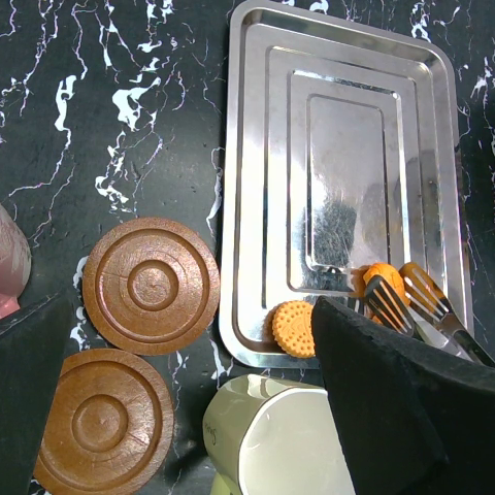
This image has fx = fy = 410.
- claw tip to the round orange biscuit seen at (292, 319) distance: 20.9 cm
- the tray seen at (342, 129) side relative to gripper (left/right): right
- the tray seen at (342, 129) axial distance ahead of gripper: 27.0 cm
